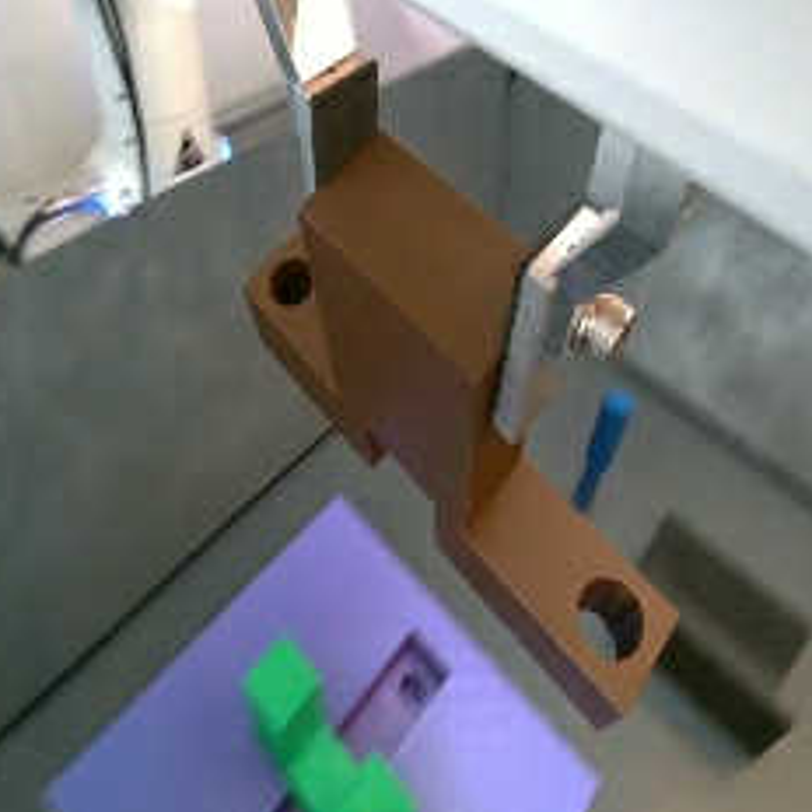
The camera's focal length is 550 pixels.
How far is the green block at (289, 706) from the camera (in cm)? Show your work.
Real size ≈ 4.5 cm
Edges: (254, 670), (313, 730)
Apparent size = sqrt((313 - 254)^2 + (730 - 670)^2) = 84 px
Distance from the camera = focal length * real size / apparent size = 550 * 4.5 / 84 = 29.5 cm
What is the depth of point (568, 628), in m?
0.183
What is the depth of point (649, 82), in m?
0.063
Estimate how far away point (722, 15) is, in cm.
6.1
